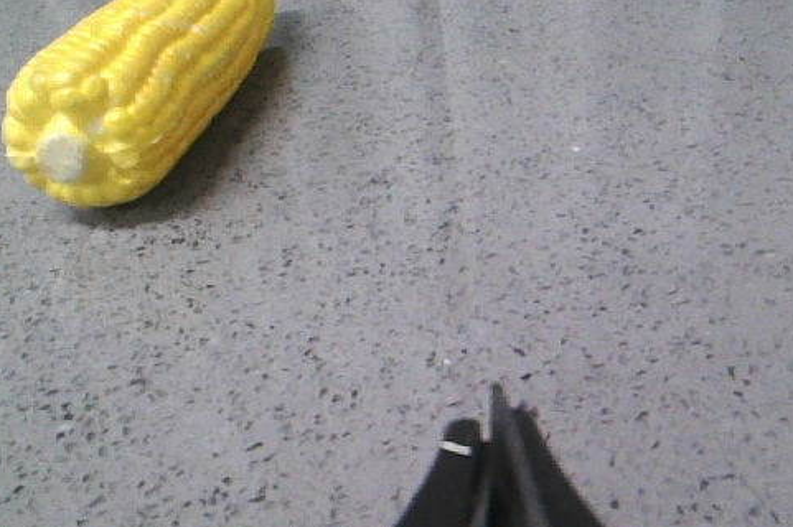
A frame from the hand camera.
Question: Which horizontal and vertical shift centers the end effector on the corn at (109, 106)? (in inches)
Answer: Adjust 4 inches left and 1 inch up.

Question: how far do I still have to push forward to be even with the corn at (109, 106)
(in inches)
Answer: 5 inches in the pointing direction.

